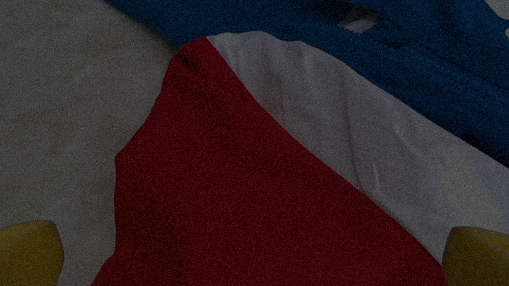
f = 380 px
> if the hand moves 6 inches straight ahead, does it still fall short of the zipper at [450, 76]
No
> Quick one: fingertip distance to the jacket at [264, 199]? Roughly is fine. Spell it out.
Two inches
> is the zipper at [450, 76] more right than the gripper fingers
Yes
